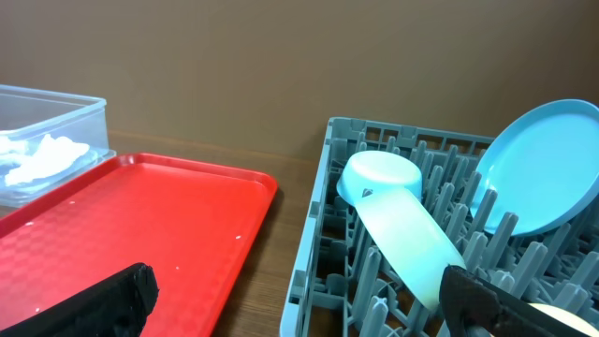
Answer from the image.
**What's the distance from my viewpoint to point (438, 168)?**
42.2 cm.

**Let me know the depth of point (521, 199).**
38.5 cm.

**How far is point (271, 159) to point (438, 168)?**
31.9 cm.

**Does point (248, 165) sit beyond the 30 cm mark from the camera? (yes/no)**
Yes.

